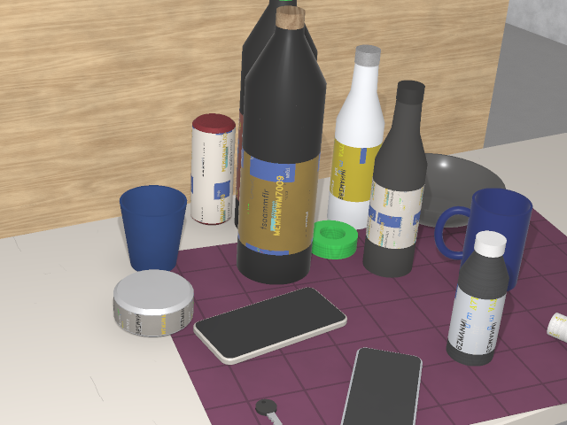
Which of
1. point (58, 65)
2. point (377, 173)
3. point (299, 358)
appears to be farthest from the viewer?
point (58, 65)

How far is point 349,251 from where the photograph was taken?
47.05 inches

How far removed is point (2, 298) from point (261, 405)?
0.329 meters

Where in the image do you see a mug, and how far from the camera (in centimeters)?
[492, 222], 110.7 centimeters

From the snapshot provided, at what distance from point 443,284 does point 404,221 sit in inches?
3.69

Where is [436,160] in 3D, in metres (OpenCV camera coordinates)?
(0.211, -0.072, 1.364)

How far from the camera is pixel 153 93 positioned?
1467 millimetres

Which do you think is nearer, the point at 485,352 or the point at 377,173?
the point at 485,352

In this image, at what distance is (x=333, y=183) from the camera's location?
1.244 m

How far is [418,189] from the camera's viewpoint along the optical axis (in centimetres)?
111.4

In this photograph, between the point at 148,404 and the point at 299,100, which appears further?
the point at 299,100

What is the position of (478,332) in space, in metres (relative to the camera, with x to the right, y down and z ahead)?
(0.198, 0.122, 1.002)

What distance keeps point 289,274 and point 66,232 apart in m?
0.287

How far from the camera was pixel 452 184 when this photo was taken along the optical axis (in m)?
1.354

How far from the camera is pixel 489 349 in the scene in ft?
3.338

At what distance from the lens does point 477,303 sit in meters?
0.986

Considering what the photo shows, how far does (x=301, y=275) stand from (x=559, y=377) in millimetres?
309

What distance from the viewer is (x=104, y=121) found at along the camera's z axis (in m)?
1.450
